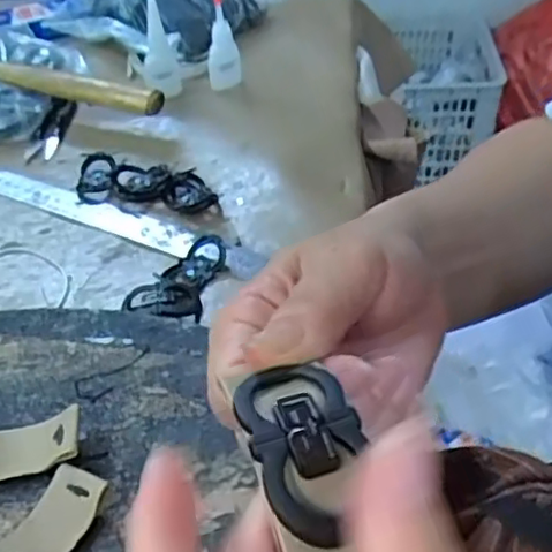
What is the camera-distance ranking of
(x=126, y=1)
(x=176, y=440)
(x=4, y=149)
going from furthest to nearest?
(x=126, y=1), (x=4, y=149), (x=176, y=440)

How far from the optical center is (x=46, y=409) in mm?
371

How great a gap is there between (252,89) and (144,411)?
362 millimetres

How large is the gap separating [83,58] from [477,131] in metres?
0.999

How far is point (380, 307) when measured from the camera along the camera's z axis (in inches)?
9.01

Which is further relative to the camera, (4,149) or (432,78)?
(432,78)

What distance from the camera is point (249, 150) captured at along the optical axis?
1.841 feet

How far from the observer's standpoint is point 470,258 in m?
0.306

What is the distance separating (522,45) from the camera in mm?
1411

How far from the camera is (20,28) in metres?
0.653

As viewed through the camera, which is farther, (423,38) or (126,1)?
(423,38)

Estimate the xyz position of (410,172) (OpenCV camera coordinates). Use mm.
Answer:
(114, -88, 620)

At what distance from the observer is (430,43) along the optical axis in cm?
154.3

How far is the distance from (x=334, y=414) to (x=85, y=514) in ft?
0.607

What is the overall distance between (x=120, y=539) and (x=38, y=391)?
3.85 inches

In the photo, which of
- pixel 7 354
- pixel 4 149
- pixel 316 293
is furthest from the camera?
pixel 4 149

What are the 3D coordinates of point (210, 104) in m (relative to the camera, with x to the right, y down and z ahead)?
(-0.055, -0.145, 0.621)

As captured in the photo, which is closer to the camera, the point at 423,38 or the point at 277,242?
the point at 277,242

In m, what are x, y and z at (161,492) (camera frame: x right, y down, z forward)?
(-0.025, 0.047, 0.159)

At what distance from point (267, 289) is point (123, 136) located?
1.237ft

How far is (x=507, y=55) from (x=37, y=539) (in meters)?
1.360

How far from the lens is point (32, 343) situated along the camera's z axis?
40.2 cm

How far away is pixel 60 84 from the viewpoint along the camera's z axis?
22.65 inches
